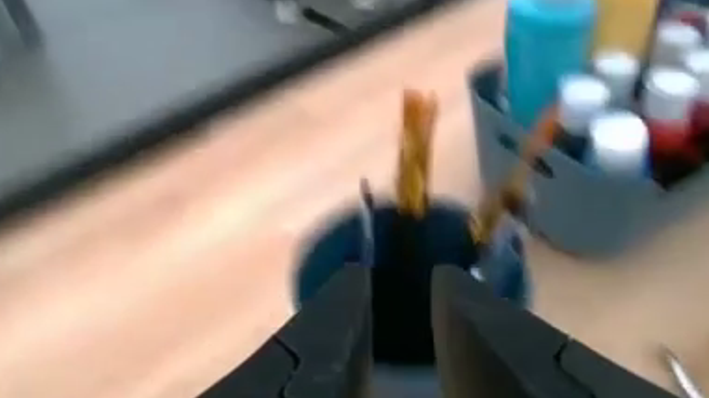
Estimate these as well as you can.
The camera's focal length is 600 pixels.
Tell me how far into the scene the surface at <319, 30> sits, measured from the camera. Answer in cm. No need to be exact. roughly 240 cm
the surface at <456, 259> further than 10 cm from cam yes
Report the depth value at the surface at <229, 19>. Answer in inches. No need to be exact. roughly 99 in
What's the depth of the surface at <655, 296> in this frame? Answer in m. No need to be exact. roughly 0.36 m
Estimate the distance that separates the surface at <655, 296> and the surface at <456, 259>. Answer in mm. roughly 184 mm
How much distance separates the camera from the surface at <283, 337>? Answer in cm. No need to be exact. roughly 8 cm
